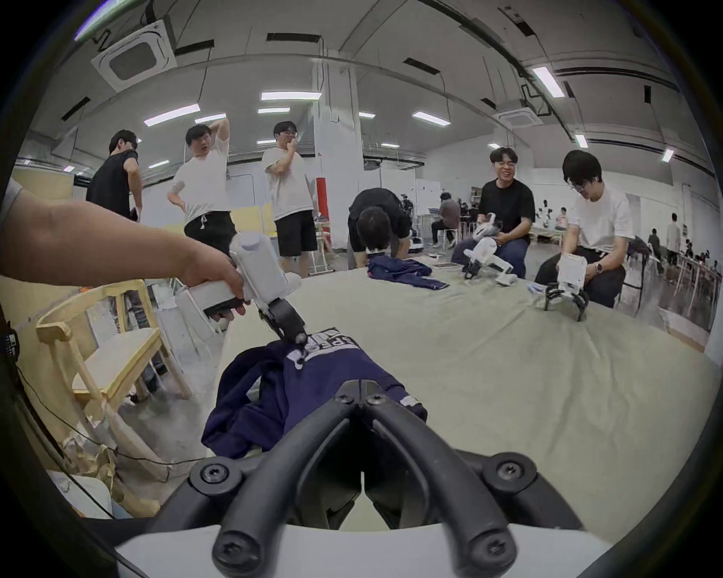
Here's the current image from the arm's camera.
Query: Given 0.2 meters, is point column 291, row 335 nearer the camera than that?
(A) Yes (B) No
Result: (B) No
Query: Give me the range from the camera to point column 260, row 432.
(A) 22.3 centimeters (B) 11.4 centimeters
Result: (A) 22.3 centimeters
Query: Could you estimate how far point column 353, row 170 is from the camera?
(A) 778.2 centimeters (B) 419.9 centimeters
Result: (B) 419.9 centimeters
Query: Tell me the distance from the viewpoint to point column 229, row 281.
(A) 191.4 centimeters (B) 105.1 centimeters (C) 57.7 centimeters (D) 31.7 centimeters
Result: (D) 31.7 centimeters
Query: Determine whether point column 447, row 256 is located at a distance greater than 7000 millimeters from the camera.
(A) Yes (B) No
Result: (B) No
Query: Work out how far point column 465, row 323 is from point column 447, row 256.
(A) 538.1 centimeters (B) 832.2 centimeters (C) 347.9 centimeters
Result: (C) 347.9 centimeters
